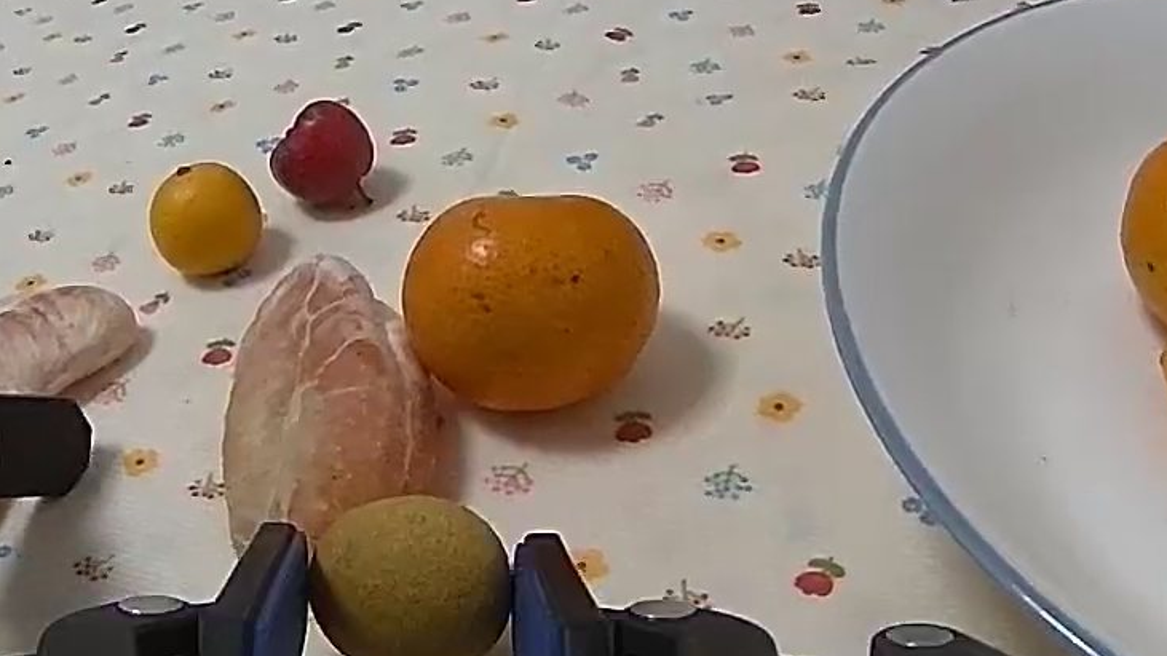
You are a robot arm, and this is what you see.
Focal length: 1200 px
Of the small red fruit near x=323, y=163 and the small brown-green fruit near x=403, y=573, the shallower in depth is the small brown-green fruit.
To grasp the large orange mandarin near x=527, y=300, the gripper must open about 4.3 cm.
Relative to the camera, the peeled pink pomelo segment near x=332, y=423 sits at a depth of 19.3 cm.
